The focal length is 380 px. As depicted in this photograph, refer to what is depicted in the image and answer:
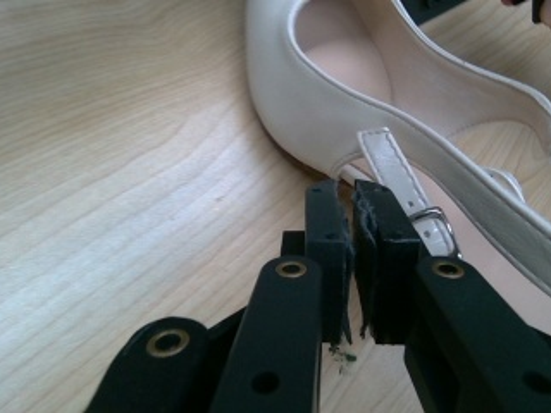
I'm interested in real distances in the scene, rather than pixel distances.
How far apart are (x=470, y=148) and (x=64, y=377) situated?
21.6 cm

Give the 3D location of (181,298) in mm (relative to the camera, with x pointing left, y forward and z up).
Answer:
(33, 137, -33)

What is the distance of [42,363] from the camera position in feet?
0.391

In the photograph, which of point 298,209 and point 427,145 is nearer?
point 427,145

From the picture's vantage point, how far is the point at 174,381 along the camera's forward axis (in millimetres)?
54

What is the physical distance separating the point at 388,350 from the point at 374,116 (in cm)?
9.6

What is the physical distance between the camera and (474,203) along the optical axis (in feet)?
0.328

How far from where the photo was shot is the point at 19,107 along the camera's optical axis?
5.61 inches

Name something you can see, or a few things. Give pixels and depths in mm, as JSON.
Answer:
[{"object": "buckled heel strap", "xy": [398, 186], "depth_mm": 98}]

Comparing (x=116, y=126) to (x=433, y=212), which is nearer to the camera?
(x=433, y=212)

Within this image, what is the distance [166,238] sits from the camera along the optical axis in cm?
14.2

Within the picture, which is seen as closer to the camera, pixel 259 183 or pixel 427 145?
pixel 427 145

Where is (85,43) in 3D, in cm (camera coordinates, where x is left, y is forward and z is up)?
(7.7, 15.8, 6.6)

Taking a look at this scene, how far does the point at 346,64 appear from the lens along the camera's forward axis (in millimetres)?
199

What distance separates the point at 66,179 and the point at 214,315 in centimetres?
7.1

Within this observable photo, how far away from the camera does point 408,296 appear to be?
0.258ft

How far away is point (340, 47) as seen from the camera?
0.662 feet

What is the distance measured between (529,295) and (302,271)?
0.173 metres
